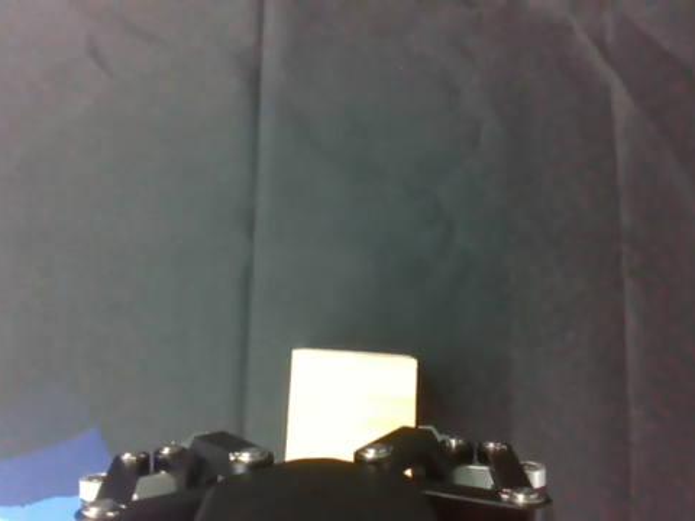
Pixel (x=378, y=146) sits 15.4 inches from the camera.
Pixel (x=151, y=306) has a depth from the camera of 15.0 inches.
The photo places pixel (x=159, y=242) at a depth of 15.2 inches.
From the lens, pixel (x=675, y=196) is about 15.0 inches away.
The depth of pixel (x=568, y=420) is 14.5 inches.
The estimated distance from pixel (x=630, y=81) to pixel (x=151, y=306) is 12.3 inches.
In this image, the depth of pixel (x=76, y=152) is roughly 15.5 inches.
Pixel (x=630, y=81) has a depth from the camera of 15.4 inches.
